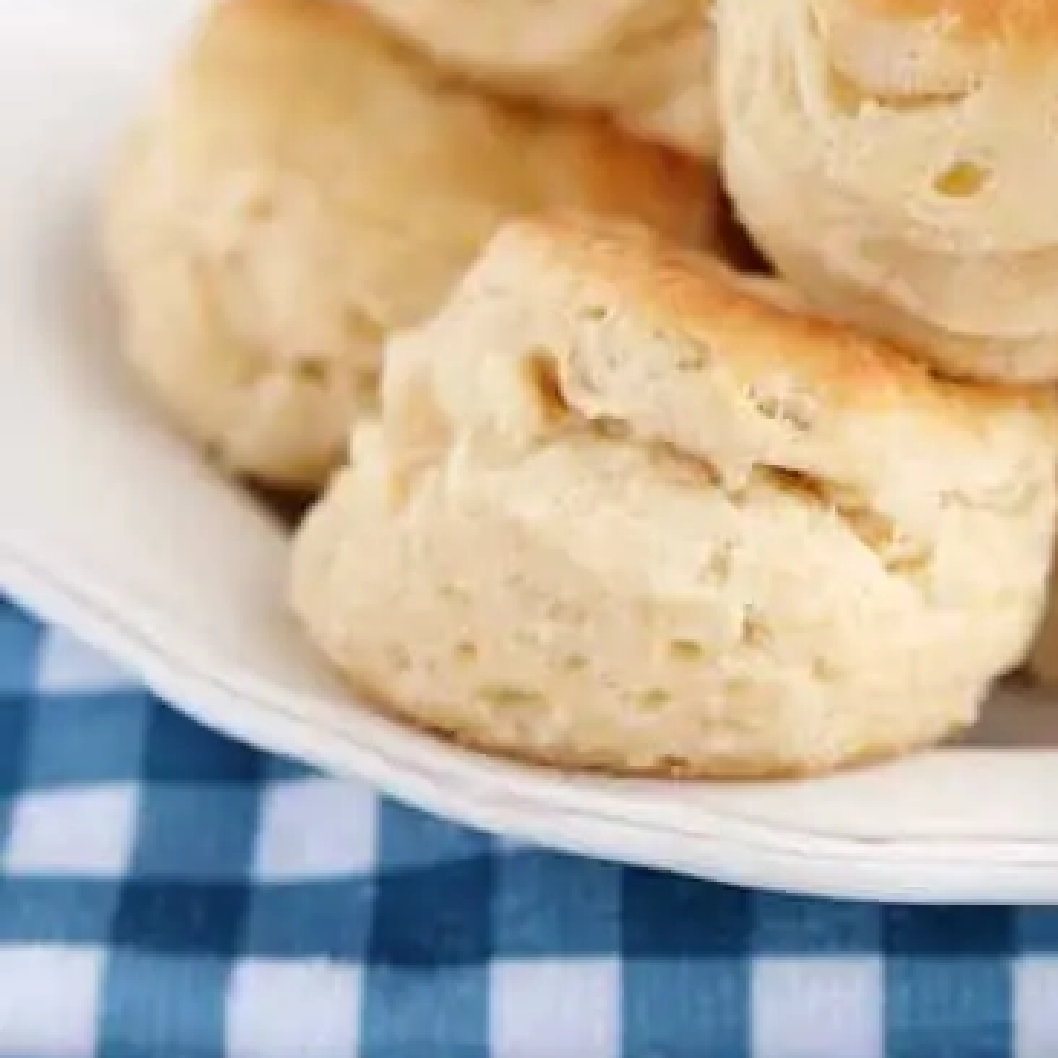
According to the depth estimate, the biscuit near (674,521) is 37.7 centimetres from the camera.
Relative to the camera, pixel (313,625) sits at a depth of 38.8 centimetres.
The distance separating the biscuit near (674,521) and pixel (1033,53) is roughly 3.9 centimetres.
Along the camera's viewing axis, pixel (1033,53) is 37.3 centimetres out.
